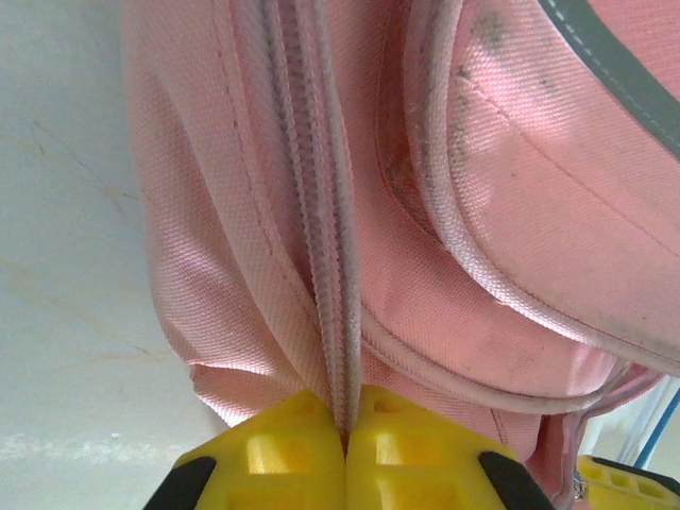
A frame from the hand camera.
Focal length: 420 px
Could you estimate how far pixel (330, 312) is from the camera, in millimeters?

Approx. 83 millimeters

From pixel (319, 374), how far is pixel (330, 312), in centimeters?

Approx. 1.7 centimeters

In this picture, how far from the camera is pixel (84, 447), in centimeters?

Approx. 12.3 centimeters

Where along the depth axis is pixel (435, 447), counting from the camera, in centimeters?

Approx. 6.9 centimeters

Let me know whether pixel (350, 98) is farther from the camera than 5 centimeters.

Yes

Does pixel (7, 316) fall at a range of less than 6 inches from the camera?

Yes

